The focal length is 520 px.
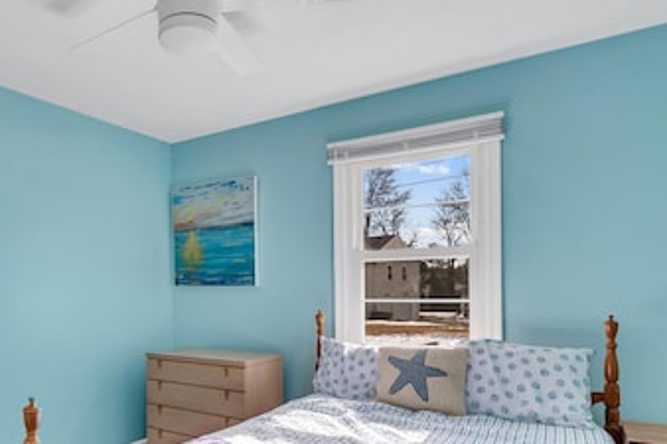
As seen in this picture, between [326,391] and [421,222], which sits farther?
[421,222]

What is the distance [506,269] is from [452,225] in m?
0.38

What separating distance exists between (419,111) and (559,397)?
5.56 feet

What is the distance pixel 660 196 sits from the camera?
9.07ft

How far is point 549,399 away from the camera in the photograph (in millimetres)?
2427

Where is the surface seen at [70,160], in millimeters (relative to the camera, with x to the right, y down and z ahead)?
(-1691, -402, 3135)

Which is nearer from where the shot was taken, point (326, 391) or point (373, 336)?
point (326, 391)

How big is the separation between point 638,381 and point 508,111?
1.45m

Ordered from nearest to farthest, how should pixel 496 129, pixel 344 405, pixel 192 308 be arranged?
pixel 344 405 → pixel 496 129 → pixel 192 308

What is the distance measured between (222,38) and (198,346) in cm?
251

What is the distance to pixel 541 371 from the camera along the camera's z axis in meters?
2.50

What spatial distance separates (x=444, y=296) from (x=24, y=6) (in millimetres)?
2559

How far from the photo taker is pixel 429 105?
325cm

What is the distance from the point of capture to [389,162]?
3337mm

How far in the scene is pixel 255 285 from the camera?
3594mm

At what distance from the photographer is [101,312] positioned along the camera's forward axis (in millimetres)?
3223

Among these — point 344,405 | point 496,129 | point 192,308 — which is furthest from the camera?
point 192,308

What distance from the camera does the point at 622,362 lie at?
2712 millimetres

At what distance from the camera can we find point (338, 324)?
3302mm

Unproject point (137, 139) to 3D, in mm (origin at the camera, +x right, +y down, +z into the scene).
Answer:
(-1451, -608, 3710)

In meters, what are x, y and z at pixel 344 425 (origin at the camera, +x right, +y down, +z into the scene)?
(0.04, 0.88, 2.22)

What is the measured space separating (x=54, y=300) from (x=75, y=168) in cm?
88

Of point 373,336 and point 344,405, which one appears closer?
point 344,405
